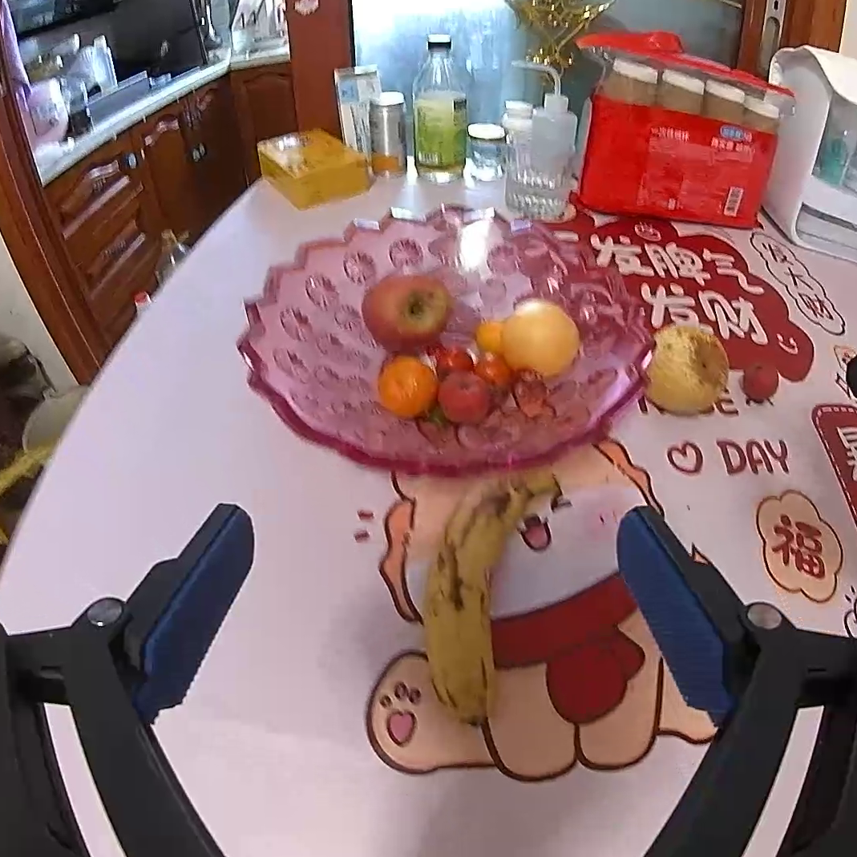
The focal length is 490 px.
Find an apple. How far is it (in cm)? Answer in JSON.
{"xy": [402, 310], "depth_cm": 34.3}
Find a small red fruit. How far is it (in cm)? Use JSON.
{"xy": [759, 382], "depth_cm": 33.5}
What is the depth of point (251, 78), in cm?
172.9
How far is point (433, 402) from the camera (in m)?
0.324
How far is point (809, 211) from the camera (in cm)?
50.9
